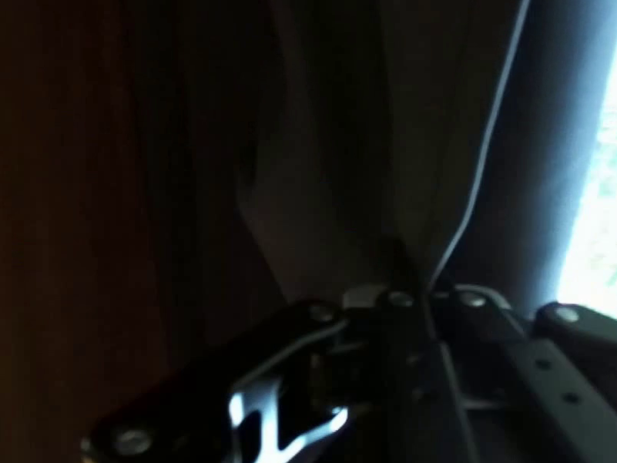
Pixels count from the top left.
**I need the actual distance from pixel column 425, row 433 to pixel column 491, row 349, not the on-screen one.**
~3.2 cm

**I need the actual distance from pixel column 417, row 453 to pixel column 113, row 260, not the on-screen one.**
~54.4 cm

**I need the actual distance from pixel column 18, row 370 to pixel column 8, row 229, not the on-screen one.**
~17.2 cm

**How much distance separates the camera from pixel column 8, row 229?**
~50.9 cm

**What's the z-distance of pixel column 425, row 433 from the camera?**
~8.0 cm

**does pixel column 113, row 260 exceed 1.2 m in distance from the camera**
no

